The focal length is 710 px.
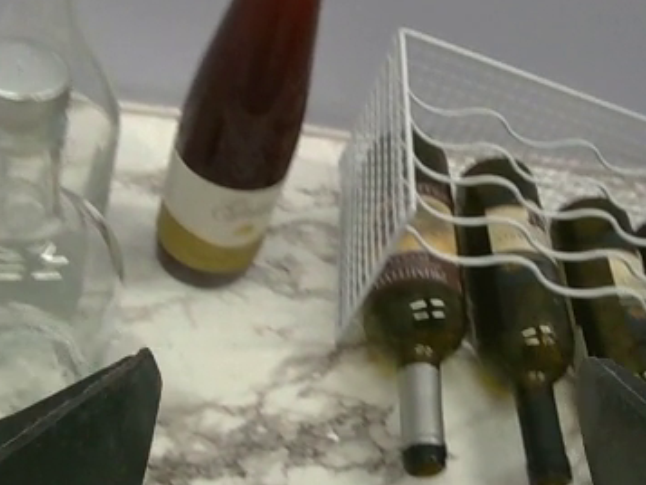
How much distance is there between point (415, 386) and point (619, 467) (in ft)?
1.110

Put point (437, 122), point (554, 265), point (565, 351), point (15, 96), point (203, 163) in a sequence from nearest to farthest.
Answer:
1. point (15, 96)
2. point (203, 163)
3. point (565, 351)
4. point (554, 265)
5. point (437, 122)

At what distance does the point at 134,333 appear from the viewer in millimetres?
482

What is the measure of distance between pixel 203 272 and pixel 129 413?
0.375 metres

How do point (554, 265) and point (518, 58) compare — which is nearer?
point (554, 265)

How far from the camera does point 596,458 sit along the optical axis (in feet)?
0.429

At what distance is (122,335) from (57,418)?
1.249ft

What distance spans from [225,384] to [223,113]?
0.585 ft

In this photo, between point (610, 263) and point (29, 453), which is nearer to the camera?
point (29, 453)

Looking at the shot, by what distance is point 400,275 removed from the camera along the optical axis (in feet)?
1.603

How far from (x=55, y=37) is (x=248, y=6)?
9.7 centimetres

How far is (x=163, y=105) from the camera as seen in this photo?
64.5cm

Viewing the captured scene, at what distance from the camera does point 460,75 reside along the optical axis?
0.603 metres

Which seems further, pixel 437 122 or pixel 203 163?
pixel 437 122

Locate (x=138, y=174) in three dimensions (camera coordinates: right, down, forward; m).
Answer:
(-0.143, -0.052, 0.578)

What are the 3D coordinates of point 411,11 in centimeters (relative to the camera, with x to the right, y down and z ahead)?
(7.8, -20.1, 62.5)

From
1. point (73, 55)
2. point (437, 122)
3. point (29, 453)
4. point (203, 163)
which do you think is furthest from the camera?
point (437, 122)

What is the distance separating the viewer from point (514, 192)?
0.589m

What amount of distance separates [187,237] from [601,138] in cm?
47.0

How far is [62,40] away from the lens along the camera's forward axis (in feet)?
1.214

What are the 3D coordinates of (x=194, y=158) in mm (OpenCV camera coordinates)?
(-77, -50, 443)

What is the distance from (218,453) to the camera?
17.43 inches

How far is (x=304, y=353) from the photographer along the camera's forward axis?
51.2cm
